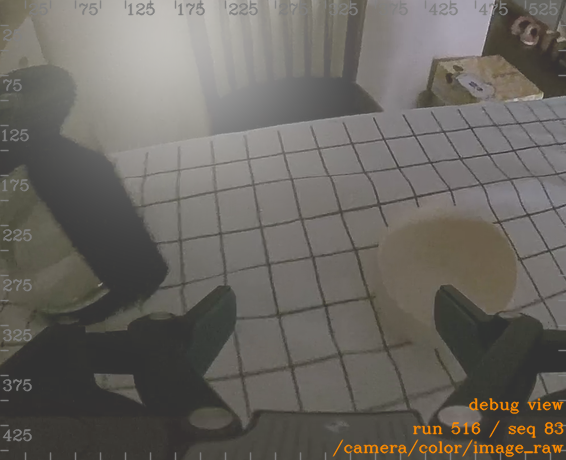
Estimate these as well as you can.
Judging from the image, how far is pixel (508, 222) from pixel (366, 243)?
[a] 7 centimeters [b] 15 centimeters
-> b
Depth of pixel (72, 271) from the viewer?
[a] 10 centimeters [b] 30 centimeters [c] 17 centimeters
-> b
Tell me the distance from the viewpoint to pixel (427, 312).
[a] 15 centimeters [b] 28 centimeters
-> b
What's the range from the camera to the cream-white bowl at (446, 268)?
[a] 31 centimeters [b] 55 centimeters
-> a
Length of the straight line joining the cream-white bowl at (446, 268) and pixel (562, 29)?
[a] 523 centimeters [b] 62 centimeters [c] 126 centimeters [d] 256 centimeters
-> d
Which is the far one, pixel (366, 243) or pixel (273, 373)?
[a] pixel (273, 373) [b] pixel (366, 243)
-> b
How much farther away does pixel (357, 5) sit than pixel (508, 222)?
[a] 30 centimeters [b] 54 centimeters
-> b
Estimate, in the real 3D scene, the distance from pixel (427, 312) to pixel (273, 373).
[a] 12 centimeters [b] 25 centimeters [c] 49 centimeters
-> a
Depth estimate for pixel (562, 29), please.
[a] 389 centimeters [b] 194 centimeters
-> b
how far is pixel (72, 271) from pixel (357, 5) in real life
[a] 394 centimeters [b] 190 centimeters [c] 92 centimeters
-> c
